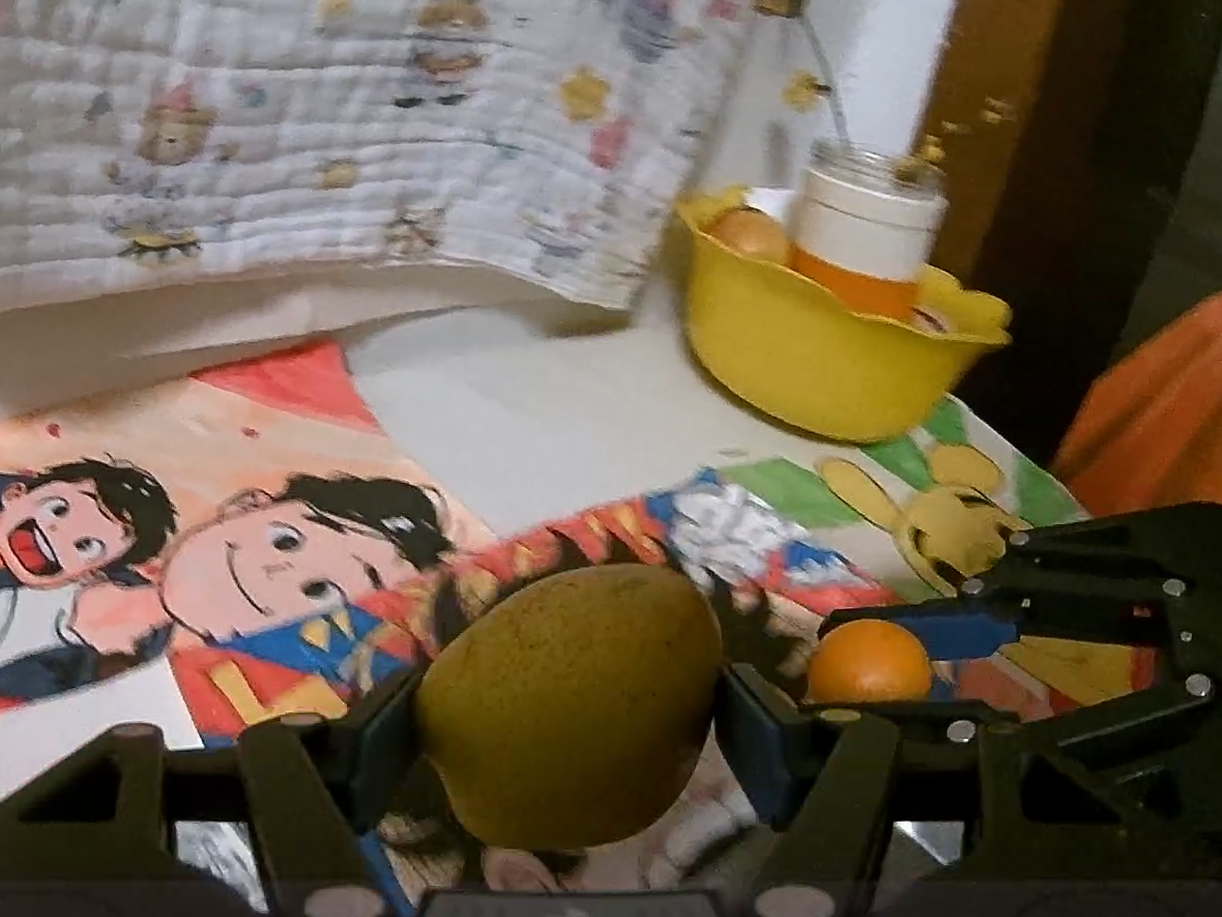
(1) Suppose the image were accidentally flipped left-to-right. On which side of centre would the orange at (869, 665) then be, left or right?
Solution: Left.
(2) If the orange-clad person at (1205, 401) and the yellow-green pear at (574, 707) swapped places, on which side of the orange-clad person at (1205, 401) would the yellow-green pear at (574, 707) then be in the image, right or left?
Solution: Right.
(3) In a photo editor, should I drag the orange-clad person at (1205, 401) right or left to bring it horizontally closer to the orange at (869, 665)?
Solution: Left.
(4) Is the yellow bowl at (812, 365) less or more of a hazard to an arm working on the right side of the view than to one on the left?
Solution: More.
